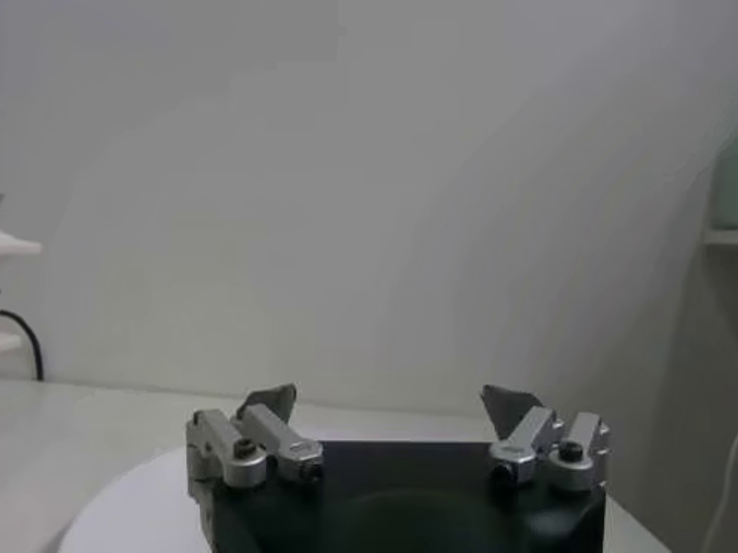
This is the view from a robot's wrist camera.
(1) Estimate depth: the bare white plate near (137, 504).
Solution: It's about 341 millimeters away.
(2) Give me the range from the camera to point (102, 84).
Solution: Around 598 millimeters.
(3) I need the actual distance from the bare white plate near (137, 504) to point (301, 368), not the on-screen one.
Solution: 307 millimeters or so.
